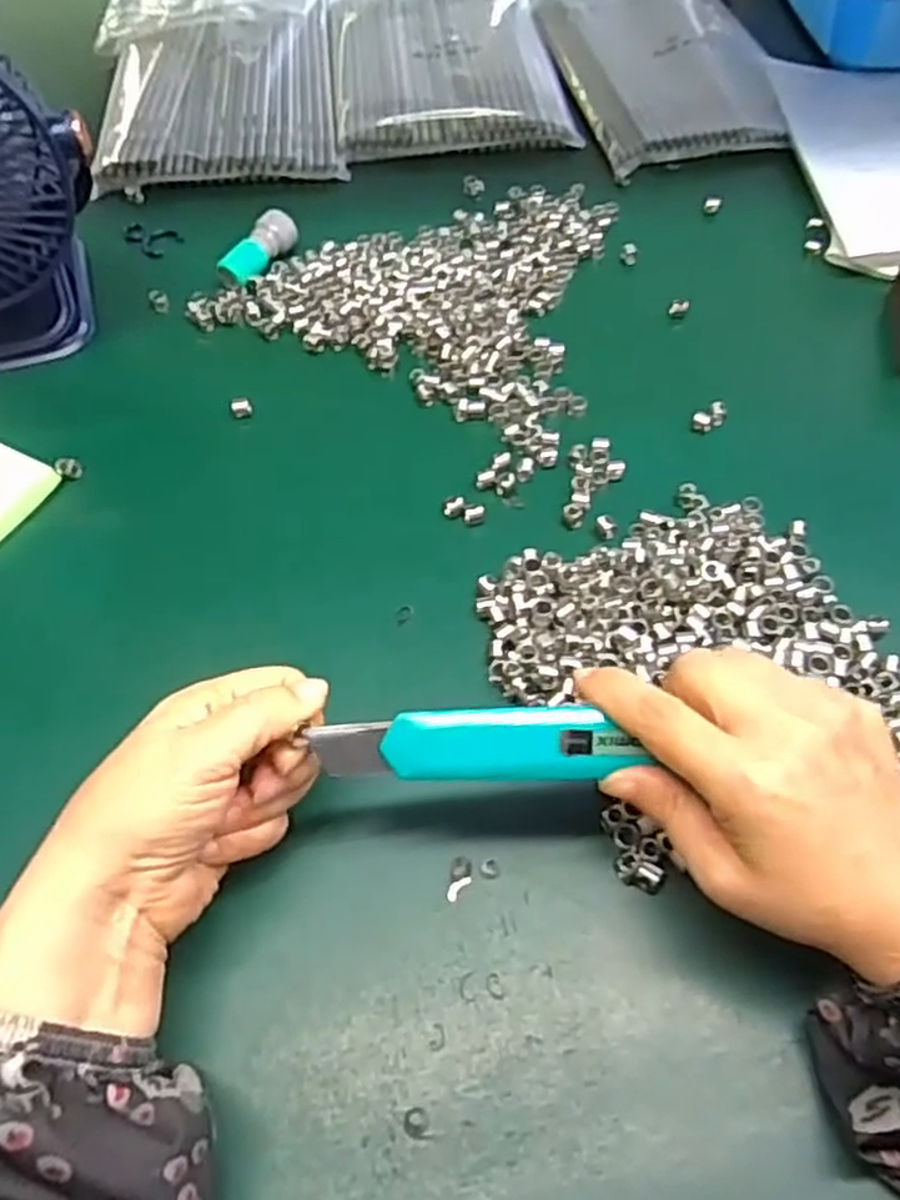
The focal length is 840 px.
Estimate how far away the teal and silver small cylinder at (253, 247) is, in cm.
54.7
